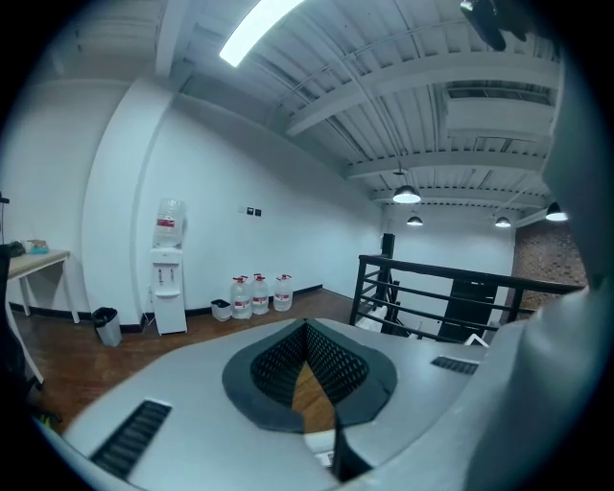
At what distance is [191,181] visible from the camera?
1.262 metres

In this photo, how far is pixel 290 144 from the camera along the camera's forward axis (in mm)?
2060

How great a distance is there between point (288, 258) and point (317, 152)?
1996mm

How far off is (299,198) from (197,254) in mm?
1713

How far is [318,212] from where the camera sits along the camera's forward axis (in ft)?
8.953

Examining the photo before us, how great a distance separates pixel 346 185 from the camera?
328.2cm

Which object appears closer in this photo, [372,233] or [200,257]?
[200,257]

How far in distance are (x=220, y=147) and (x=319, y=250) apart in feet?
7.742

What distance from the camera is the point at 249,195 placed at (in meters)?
1.786

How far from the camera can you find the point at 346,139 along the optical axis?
2171 mm

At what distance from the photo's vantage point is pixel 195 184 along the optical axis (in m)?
1.296

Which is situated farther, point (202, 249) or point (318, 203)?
point (318, 203)

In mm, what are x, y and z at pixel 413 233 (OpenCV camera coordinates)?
(3820, -317, 4488)

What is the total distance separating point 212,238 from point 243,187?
0.740m

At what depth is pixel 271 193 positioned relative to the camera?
2.005 meters

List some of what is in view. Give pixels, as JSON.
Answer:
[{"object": "water dispenser", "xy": [168, 278]}]

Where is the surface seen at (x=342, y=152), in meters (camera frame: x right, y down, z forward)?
(0.766, -1.858, 2.679)

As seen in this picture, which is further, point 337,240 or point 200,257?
point 337,240
